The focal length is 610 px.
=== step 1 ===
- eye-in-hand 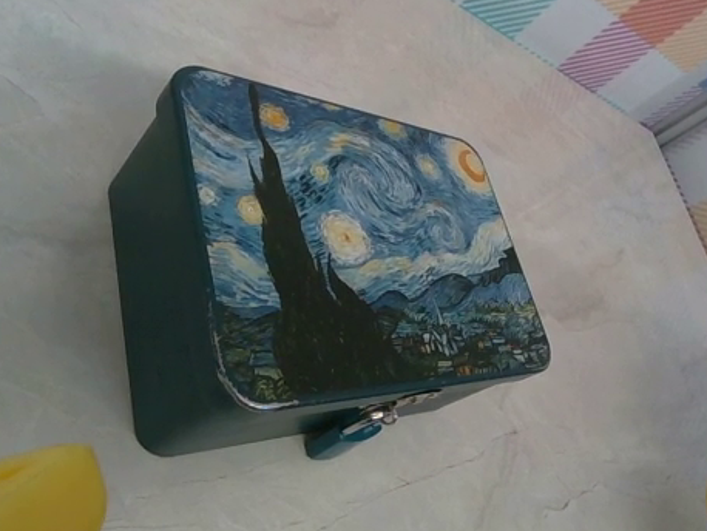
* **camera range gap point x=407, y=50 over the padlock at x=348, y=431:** 9.3 in
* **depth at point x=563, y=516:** 13.9 in
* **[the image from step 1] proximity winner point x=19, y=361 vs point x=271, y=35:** Point x=19, y=361
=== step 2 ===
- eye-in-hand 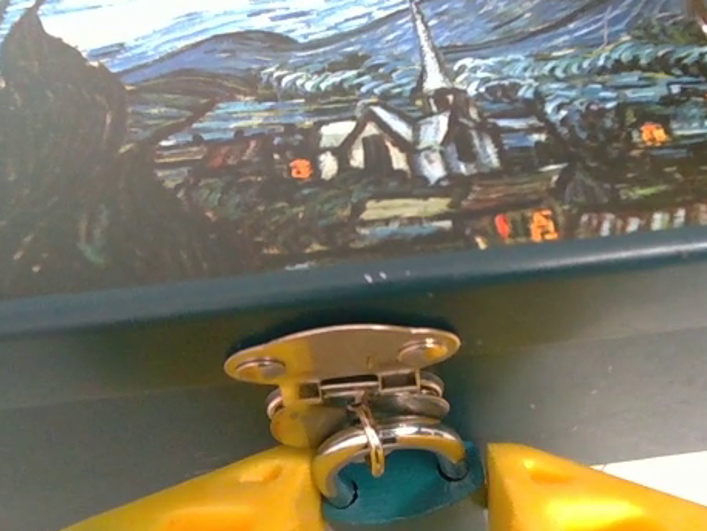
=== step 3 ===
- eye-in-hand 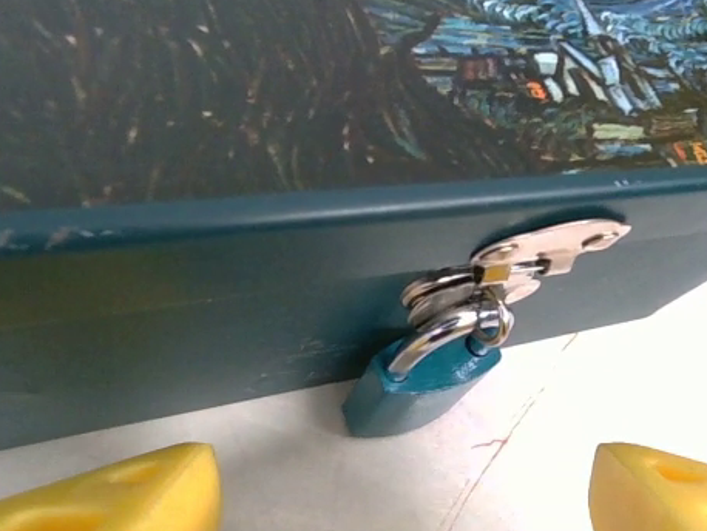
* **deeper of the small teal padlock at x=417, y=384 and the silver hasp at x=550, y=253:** The small teal padlock
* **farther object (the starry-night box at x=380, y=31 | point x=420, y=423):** Point x=420, y=423
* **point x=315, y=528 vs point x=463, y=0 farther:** Point x=315, y=528
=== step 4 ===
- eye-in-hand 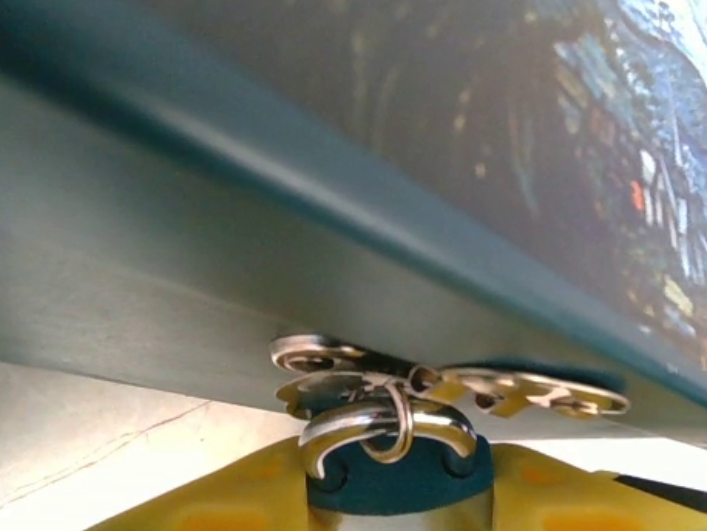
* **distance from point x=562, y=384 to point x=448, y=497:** 0.8 in
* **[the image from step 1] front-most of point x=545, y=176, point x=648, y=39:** Point x=545, y=176
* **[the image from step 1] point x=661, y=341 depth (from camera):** 21.4 in
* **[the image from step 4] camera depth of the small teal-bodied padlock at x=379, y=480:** 3.1 in
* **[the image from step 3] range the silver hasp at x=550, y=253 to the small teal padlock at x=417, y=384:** 1.3 in
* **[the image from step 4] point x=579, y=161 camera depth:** 2.6 in
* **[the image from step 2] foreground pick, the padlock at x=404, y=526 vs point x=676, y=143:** Point x=676, y=143
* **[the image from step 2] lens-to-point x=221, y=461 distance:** 4.1 in
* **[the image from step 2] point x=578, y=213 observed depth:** 2.3 in
